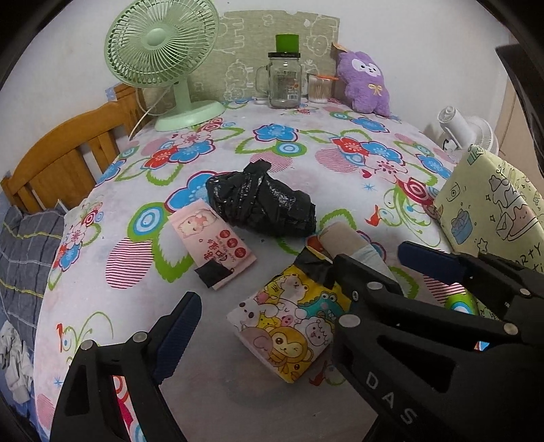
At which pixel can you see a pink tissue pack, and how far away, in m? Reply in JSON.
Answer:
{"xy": [213, 243], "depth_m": 0.158}

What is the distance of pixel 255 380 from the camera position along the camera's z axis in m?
0.103

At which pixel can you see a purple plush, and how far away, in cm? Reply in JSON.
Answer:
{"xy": [366, 83], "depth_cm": 38.3}

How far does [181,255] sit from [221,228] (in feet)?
0.136

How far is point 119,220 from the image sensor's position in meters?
0.192

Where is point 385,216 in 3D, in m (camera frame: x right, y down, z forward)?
(0.111, -0.021, 0.186)

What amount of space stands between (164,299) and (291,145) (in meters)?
0.255

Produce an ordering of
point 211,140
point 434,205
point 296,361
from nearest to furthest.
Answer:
point 296,361 < point 434,205 < point 211,140

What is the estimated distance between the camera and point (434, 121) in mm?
583

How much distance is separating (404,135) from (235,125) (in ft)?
1.163

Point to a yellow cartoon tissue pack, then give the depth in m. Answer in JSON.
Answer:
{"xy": [289, 321], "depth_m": 0.105}

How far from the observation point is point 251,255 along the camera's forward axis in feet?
0.513

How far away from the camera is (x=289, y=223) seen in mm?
161

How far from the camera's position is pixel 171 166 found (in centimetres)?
25.8

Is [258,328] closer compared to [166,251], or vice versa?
[258,328]

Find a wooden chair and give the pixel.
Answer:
[61, 160]

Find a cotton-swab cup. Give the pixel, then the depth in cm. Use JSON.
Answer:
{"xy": [320, 88], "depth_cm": 43.3}

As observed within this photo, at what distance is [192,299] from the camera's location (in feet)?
0.324

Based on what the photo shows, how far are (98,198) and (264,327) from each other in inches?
11.81

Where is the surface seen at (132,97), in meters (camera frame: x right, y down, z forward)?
(-0.377, -0.373, 0.366)

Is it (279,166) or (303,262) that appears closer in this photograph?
(303,262)

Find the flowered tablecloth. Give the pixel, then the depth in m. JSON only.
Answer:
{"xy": [289, 146], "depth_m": 0.279}

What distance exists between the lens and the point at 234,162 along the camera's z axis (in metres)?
0.252
